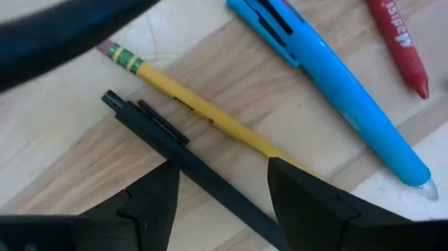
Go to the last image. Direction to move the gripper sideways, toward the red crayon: right.
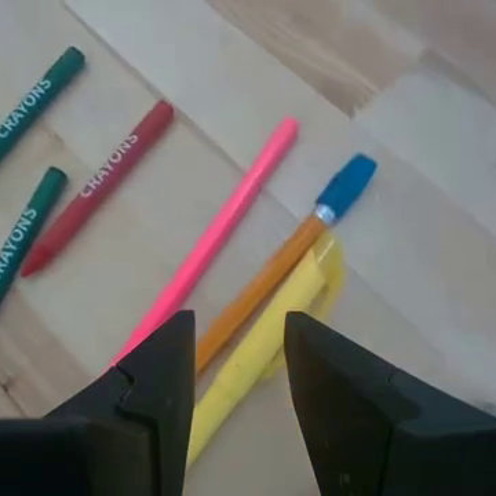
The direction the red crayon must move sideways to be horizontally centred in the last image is right.
